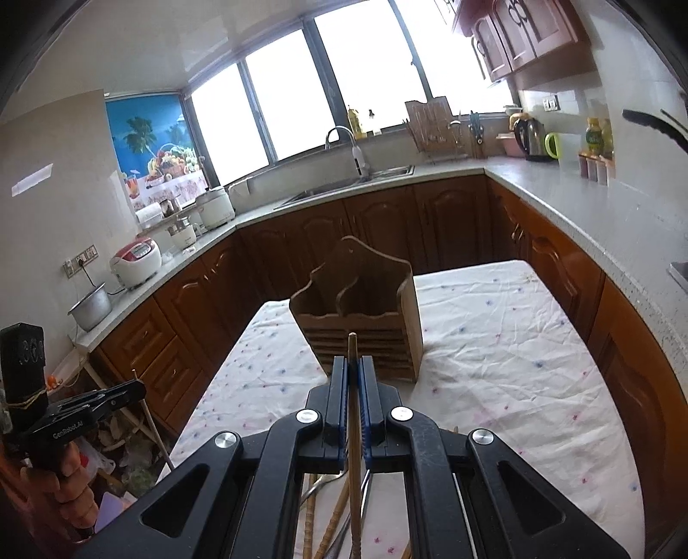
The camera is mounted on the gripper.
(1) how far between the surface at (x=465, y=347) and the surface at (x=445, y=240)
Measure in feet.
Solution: Approx. 3.3ft
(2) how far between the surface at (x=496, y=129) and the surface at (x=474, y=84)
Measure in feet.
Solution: Approx. 1.4ft
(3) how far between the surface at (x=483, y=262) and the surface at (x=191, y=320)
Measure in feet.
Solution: Approx. 5.0ft
